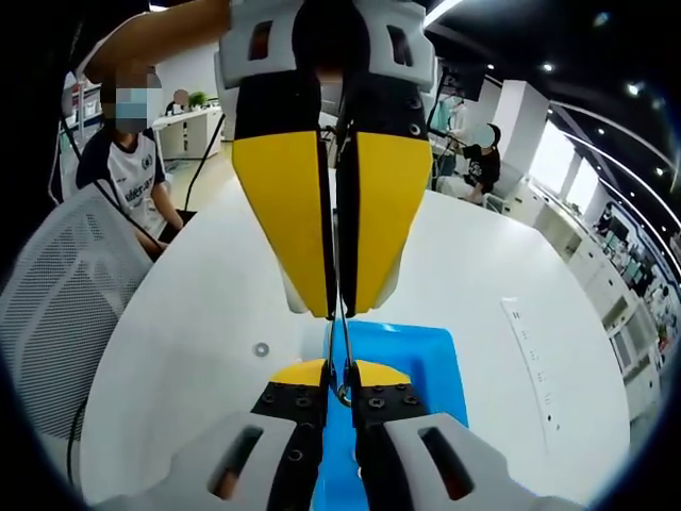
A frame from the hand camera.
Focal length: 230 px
(1) Camera-to-spot at pixel 298,417 range in inches? Return JSON.
Solution: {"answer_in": 2.4}
(2) Camera-to-spot at pixel 266,283 range in inches? Return JSON.
Solution: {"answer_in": 10.7}
(3) Camera-to-spot at pixel 213,163 range in inches? Return JSON.
Solution: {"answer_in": 97.4}
(4) Camera-to-spot at pixel 183,218 range in inches? Return JSON.
Solution: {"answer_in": 27.9}
(5) Camera-to-spot at pixel 379,359 range in inches? Return JSON.
Solution: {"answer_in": 8.6}
(6) Camera-to-spot at pixel 383,331 range in inches? Return JSON.
Solution: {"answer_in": 7.7}
